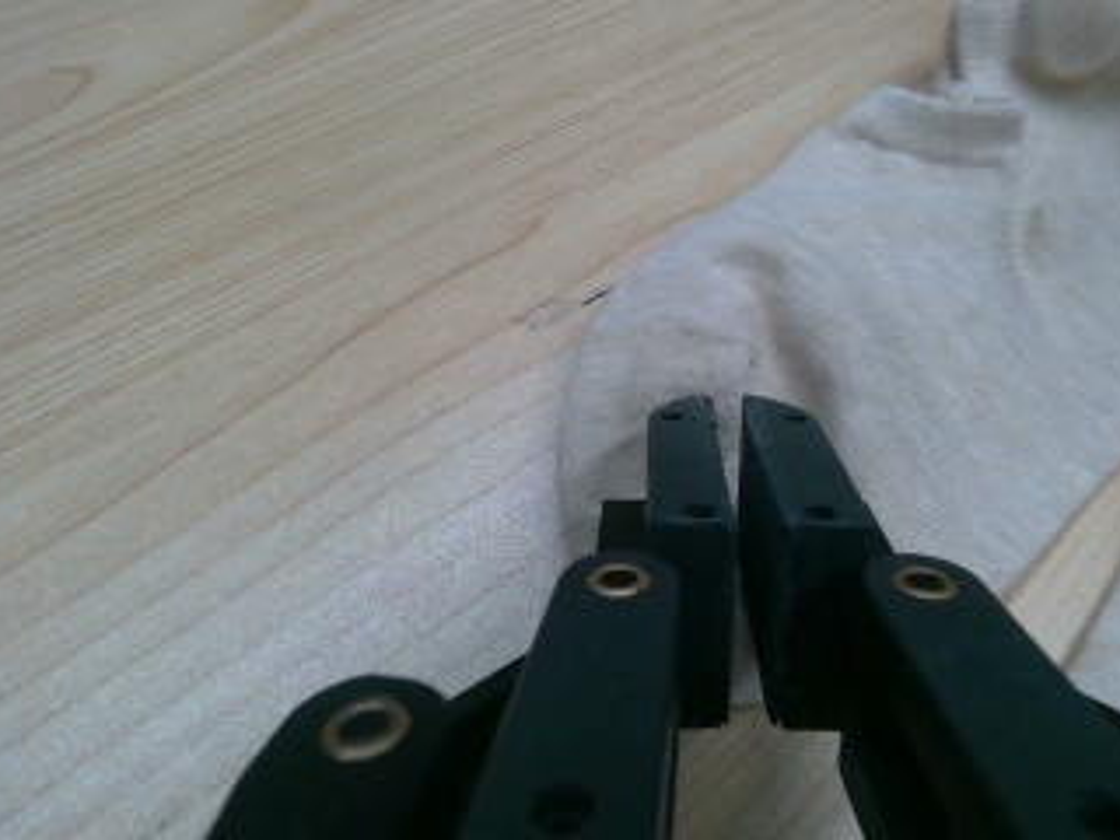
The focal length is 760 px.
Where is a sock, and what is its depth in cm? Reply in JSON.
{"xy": [974, 285], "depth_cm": 12.4}
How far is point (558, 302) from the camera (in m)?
0.134
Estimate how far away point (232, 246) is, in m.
0.136
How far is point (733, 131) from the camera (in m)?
0.162
